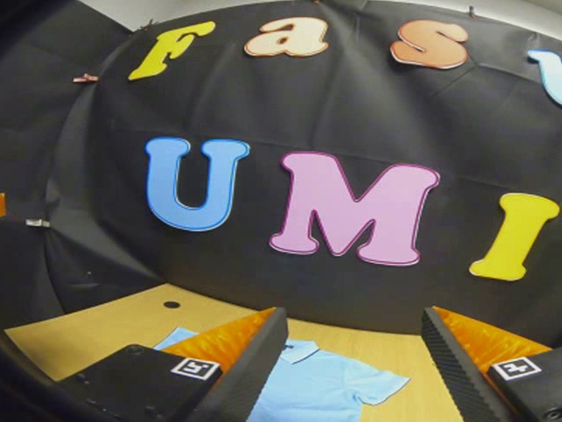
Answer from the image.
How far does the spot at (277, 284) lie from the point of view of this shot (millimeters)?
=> roughly 756 mm
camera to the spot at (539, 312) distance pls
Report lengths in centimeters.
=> roughly 52.3 cm
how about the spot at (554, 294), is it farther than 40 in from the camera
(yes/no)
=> no
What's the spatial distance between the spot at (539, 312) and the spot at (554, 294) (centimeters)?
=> roughly 7.9 cm
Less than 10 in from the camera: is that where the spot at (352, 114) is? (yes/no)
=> no
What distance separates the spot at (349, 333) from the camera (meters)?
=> roughly 0.818 m
